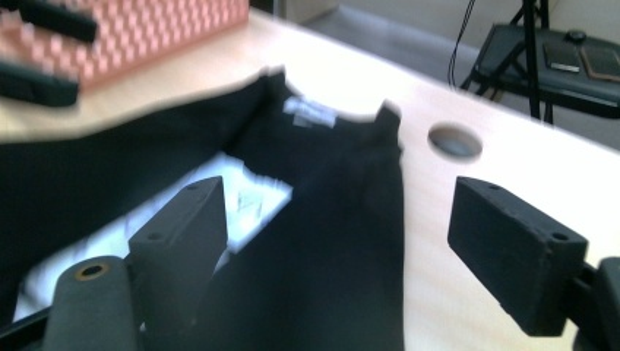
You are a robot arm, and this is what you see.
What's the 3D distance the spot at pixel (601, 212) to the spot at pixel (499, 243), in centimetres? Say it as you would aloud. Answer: twenty-five centimetres
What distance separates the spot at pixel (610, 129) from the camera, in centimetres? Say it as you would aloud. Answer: one hundred six centimetres
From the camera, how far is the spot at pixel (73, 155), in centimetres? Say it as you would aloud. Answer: twenty-six centimetres
